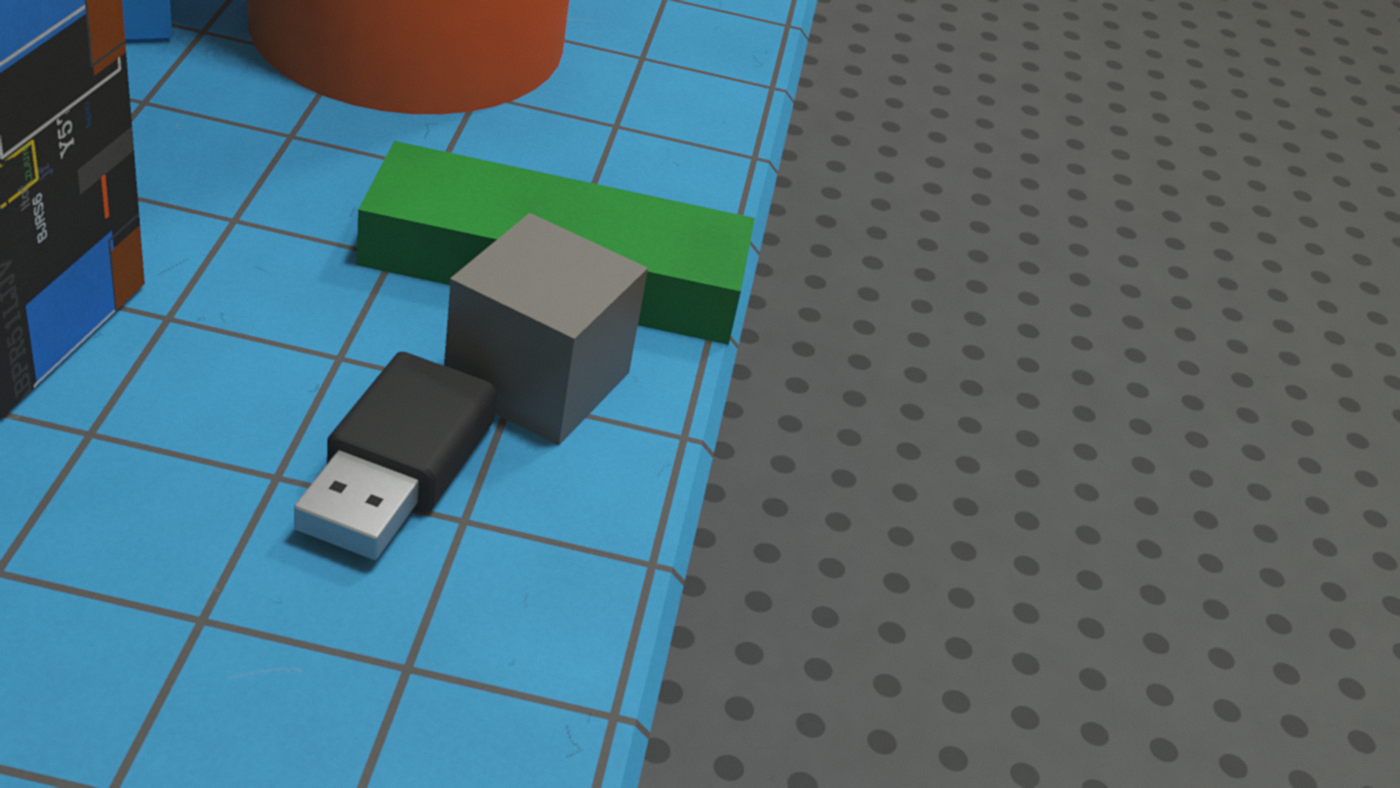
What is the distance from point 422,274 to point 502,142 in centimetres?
4.3

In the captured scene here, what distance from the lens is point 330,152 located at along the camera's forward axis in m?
0.279

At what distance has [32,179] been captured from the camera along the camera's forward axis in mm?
208

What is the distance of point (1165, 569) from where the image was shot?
1.448m

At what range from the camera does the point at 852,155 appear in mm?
1876

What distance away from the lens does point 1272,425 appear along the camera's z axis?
1628 millimetres

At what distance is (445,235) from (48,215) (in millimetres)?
60

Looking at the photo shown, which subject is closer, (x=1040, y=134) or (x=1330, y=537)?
(x=1330, y=537)

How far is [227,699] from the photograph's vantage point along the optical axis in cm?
19.3

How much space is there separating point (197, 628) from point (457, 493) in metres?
0.040

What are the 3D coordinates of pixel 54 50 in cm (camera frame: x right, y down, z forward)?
(-8.1, -4.3, 20.3)

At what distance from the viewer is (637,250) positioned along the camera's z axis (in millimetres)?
254

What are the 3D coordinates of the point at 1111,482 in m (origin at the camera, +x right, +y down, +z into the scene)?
(0.386, 0.083, 1.524)

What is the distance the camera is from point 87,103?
8.42 inches

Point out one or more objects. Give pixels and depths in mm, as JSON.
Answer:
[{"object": "block", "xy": [482, 200], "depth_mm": 257}]

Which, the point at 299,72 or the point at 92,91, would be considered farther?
the point at 299,72

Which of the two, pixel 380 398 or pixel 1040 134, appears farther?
pixel 1040 134

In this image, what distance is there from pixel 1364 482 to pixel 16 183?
156.7 cm
